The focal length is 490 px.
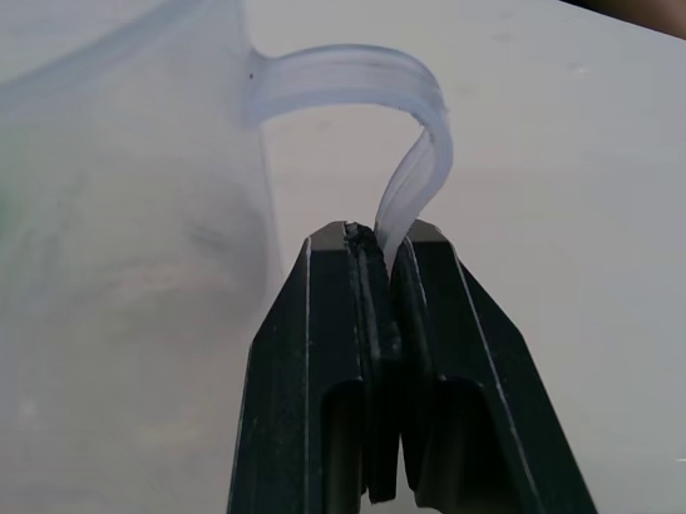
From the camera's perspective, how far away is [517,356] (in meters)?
0.063

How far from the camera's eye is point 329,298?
6.6 cm

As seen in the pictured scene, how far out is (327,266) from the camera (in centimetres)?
7.0

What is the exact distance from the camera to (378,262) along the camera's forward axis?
72 mm

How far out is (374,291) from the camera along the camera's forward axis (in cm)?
6.7
